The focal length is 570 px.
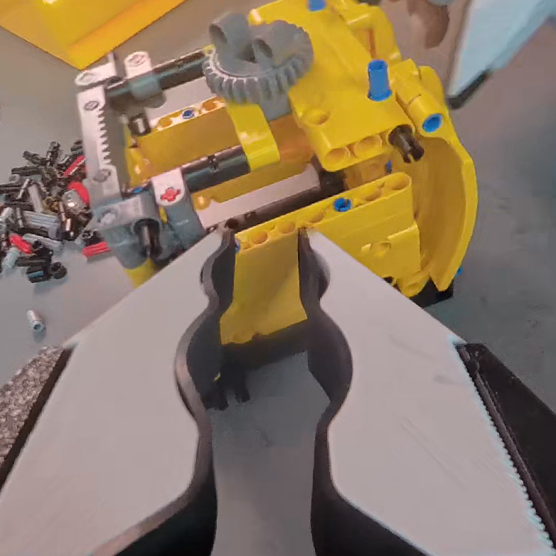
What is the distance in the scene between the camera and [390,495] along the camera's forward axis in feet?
0.232

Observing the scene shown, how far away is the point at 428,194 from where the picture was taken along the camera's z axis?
175mm

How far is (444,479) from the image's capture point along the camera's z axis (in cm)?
7.3

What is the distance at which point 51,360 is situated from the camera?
0.092m

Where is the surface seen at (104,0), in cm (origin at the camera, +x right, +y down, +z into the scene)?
(-10.3, -16.3, 34.6)

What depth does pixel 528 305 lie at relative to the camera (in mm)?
207

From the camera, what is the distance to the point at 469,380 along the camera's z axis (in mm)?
89

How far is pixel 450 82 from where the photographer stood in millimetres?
174

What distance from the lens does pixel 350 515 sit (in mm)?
69

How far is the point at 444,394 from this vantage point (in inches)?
3.39
